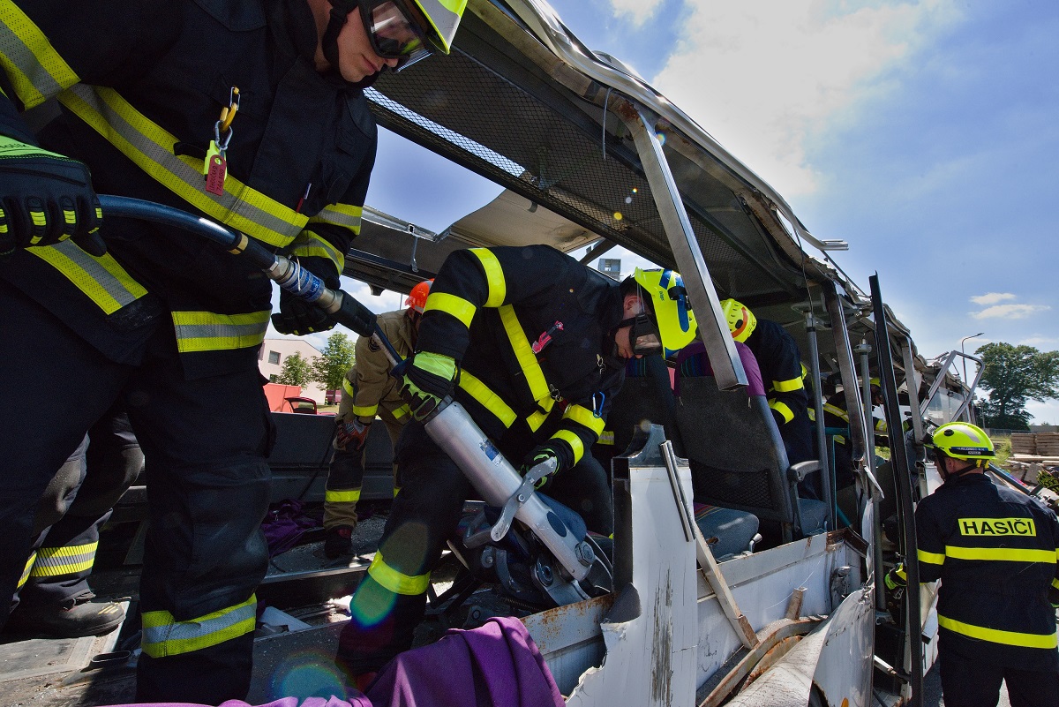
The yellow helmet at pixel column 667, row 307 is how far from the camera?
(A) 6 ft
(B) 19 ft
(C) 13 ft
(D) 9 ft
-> (A)
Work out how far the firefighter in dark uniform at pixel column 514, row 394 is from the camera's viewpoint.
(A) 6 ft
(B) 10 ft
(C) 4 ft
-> (A)
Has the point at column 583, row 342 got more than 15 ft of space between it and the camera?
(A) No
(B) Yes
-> (A)
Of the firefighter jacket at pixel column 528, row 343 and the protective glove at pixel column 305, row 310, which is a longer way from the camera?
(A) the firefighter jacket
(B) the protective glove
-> (A)
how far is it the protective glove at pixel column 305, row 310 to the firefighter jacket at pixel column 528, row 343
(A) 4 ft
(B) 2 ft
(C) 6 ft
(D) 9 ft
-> (B)
